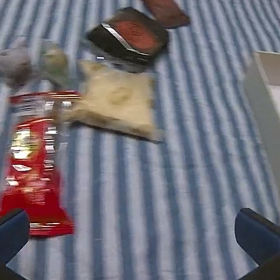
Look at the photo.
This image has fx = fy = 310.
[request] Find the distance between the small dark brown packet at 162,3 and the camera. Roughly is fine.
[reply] Maybe 408 mm.
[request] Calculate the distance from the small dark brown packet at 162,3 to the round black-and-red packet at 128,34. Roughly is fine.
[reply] Close to 116 mm.
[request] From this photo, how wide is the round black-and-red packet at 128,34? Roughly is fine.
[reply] Best guess: 74 mm.
